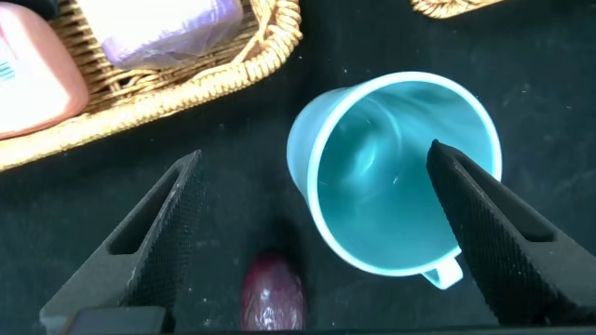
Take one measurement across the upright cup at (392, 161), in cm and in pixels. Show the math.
True size ~ 7.6 cm
Endpoints: (352, 264), (428, 73)
Size in pixels = sqrt((428 - 352)**2 + (264 - 73)**2) = 206 px
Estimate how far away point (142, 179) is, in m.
0.19
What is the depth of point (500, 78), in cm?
22.0
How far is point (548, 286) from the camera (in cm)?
6.3
